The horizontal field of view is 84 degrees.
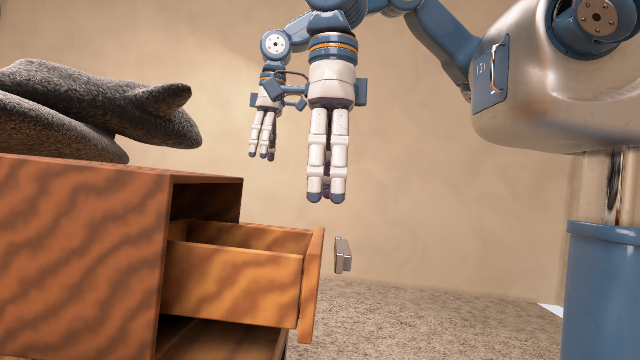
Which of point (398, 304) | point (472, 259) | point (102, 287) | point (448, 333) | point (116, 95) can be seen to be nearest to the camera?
point (102, 287)

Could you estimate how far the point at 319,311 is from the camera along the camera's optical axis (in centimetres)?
251.5

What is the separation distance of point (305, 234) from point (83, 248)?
252mm

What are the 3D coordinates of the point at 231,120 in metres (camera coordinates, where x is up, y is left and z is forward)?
(0.568, 0.846, 3.433)

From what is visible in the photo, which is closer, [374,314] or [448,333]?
[448,333]

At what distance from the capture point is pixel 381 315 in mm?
2569

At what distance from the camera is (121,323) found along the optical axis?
28.5 cm

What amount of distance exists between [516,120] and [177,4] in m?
3.67

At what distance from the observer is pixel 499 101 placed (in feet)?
2.15

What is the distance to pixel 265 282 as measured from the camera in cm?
32.1

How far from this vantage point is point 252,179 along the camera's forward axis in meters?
3.42

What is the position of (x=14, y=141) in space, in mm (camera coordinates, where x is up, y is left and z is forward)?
(72, 572, 673)

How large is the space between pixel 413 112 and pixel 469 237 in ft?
4.20

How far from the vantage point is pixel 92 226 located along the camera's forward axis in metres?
0.29

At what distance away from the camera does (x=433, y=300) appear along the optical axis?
306.5 centimetres

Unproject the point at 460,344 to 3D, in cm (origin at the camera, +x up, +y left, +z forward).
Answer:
(-101.4, -86.6, 221.4)

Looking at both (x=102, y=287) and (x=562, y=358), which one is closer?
(x=102, y=287)

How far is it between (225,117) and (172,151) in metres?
0.61

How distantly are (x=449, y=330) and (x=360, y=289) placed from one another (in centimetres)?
89.8

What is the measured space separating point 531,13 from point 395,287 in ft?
10.04

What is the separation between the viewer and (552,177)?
3334 millimetres

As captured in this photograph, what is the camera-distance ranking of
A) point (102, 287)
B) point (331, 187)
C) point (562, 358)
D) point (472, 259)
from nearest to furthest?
point (102, 287), point (331, 187), point (562, 358), point (472, 259)

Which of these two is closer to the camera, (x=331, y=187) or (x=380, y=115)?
(x=331, y=187)
